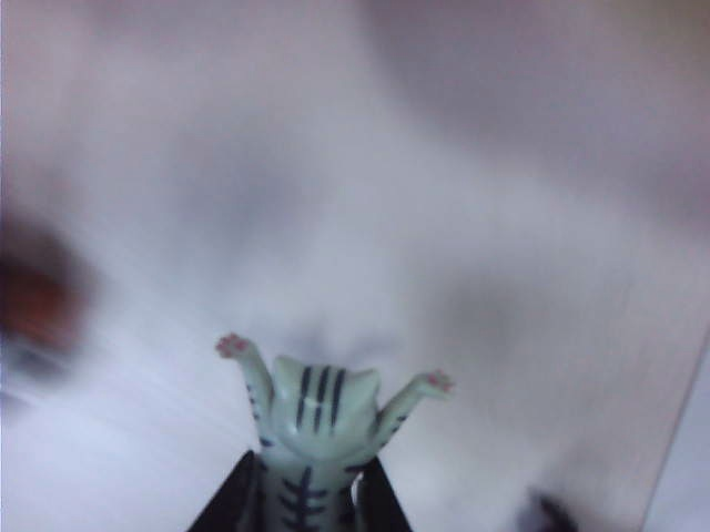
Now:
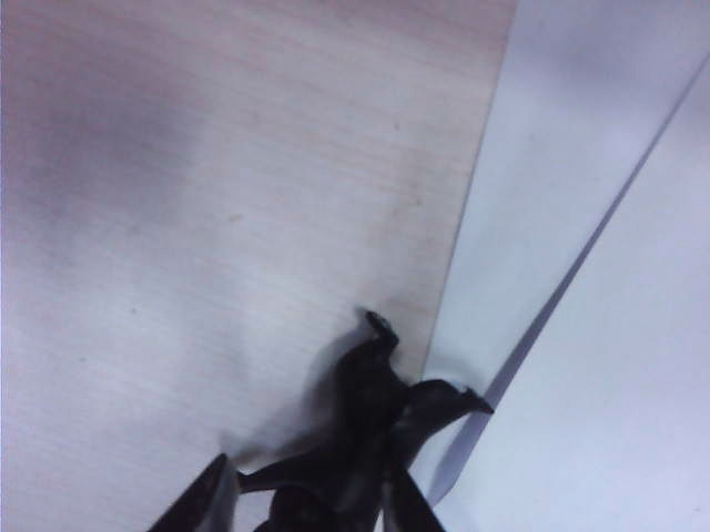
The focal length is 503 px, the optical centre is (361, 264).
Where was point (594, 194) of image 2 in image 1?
out of view
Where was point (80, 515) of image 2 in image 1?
out of view
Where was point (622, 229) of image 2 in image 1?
out of view
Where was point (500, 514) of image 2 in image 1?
out of view
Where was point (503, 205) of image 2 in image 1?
out of view
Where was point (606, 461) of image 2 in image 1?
out of view
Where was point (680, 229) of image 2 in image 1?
out of view
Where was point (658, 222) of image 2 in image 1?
out of view
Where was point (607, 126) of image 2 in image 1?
out of view
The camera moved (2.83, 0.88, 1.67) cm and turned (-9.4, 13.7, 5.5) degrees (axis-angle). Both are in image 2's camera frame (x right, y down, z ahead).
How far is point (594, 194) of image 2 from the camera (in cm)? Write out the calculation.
Same point in image 1: out of view, so can't triangulate
Depth ≈ 10.8 cm
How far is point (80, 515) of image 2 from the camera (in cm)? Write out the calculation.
Same point in image 1: out of view, so can't triangulate
Depth ≈ 12.6 cm
